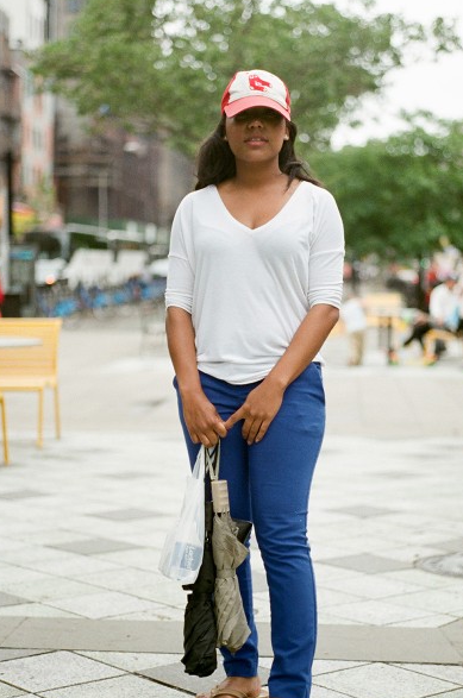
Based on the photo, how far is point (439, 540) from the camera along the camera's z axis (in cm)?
725

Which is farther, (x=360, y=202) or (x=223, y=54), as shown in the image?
(x=360, y=202)

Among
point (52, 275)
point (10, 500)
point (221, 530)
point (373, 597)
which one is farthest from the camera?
point (52, 275)

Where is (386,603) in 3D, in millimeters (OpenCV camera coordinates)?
(656, 1079, 5743)

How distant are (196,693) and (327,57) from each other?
2909 centimetres

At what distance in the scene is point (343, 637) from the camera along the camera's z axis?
5.11 metres

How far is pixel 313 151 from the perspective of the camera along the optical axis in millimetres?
36568

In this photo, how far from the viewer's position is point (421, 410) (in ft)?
48.8

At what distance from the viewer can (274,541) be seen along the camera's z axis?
3.95m

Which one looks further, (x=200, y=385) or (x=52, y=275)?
(x=52, y=275)

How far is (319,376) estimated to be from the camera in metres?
4.02

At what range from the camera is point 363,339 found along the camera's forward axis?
2105 centimetres

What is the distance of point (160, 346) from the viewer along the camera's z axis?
82.2 ft

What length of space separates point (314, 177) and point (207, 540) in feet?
3.87

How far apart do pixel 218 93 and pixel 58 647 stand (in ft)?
93.9

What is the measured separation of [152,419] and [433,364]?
907 centimetres

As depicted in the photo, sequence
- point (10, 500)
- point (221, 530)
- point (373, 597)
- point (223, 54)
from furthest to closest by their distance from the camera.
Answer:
point (223, 54)
point (10, 500)
point (373, 597)
point (221, 530)

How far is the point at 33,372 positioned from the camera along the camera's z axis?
37.7 ft

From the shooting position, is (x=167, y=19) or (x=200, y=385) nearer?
(x=200, y=385)

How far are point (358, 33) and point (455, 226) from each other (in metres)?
14.8

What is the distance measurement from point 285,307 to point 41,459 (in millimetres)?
6856

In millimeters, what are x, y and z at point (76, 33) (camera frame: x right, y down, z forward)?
(-3995, -8145, 35207)

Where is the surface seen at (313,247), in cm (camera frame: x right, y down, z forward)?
(24, -30, 400)
